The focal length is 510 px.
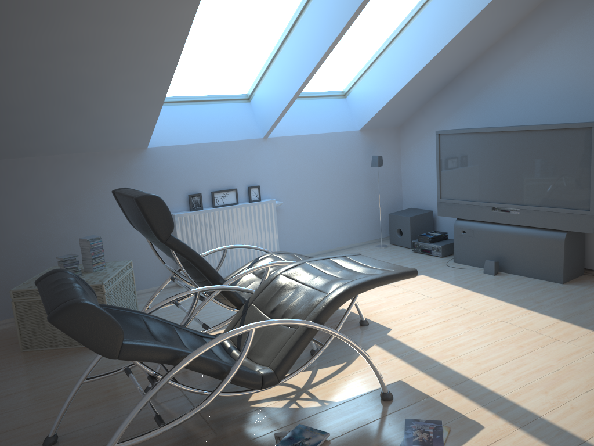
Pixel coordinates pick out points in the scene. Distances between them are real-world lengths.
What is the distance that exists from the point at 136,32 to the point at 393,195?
429 centimetres

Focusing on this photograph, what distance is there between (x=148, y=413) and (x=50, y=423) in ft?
1.84

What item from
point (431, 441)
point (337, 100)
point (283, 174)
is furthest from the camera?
point (337, 100)

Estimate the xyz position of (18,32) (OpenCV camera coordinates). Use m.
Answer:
(-1.77, -1.21, 3.27)

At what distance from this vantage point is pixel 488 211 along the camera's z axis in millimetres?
5279

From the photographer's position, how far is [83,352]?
3993 millimetres

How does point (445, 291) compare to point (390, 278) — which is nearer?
point (390, 278)

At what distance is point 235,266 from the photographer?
579 centimetres

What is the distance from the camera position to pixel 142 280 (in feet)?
17.7

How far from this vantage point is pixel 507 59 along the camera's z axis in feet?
17.6

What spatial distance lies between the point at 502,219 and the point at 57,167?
171 inches

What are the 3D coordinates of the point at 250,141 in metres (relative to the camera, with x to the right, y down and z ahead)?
(-0.53, -0.92, 5.83)

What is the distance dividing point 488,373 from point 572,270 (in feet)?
7.11

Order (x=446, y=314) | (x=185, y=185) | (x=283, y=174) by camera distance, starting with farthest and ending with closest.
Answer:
(x=283, y=174) > (x=185, y=185) > (x=446, y=314)

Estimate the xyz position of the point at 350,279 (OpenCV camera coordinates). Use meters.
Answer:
(0.31, 0.32, 2.98)

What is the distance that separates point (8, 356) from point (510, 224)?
183 inches

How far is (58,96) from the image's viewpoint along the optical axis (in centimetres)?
401

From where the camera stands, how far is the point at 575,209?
4.58 m

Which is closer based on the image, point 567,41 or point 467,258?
point 567,41

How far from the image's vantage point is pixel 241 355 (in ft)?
8.08

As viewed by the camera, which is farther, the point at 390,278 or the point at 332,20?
the point at 332,20

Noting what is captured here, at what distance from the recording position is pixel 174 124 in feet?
18.0

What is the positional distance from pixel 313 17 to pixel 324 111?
1.86 m
